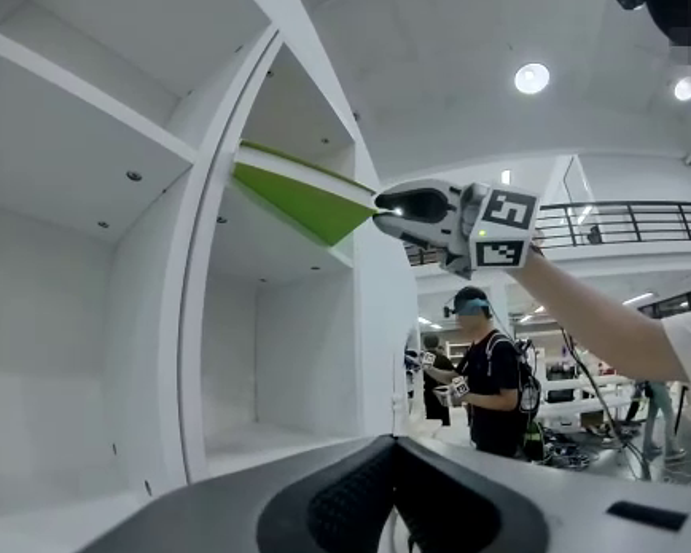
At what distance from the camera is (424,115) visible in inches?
152.29

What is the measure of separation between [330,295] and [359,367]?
5.31 inches

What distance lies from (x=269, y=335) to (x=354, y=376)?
0.669ft

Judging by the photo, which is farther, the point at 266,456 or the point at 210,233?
the point at 266,456

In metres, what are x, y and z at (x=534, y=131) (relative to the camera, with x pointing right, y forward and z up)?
(3.279, 3.376, 2.873)

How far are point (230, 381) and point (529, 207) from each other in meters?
0.546

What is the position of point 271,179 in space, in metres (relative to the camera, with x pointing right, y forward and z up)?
(-0.076, 0.243, 0.098)

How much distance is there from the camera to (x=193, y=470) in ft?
0.448

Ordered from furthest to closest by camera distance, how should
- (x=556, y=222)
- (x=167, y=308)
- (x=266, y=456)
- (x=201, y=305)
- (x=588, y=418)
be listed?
(x=556, y=222) → (x=588, y=418) → (x=266, y=456) → (x=201, y=305) → (x=167, y=308)

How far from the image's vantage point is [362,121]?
4211 millimetres

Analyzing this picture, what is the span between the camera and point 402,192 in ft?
1.022

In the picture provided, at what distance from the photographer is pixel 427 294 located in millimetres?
3732

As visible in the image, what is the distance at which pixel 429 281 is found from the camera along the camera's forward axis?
12.353 ft

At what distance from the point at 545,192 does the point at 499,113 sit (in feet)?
7.637

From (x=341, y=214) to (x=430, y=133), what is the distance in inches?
187.30

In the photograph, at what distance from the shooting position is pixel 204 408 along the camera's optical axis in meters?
0.369

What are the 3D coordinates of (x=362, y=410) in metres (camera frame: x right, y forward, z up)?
(0.022, 0.358, -0.220)

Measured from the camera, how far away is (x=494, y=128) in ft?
11.816

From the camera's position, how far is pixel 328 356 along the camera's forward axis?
0.401 m

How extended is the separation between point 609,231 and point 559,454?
403.5 centimetres

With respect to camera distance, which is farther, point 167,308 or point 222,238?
point 222,238

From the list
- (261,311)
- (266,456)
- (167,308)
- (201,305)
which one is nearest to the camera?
(167,308)

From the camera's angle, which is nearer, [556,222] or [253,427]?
[253,427]
